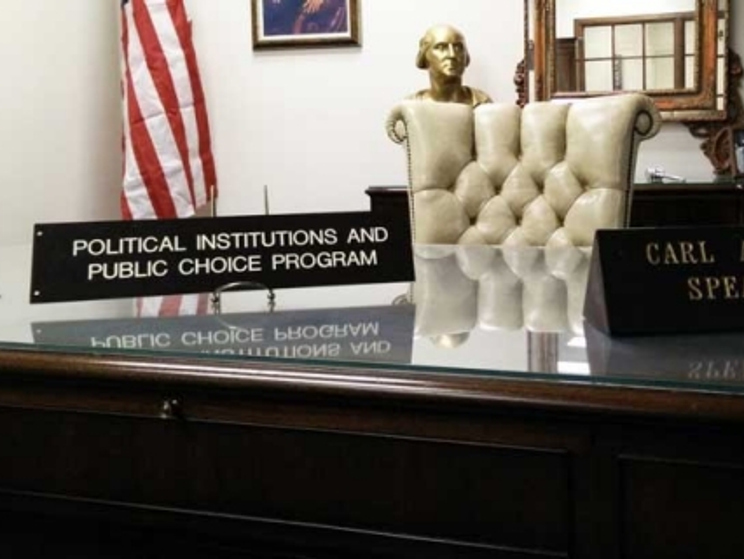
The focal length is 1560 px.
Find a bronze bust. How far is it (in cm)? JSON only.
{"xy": [446, 67], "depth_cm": 438.1}
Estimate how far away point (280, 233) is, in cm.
195.3
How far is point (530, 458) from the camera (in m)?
1.524
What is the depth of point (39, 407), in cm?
167.7
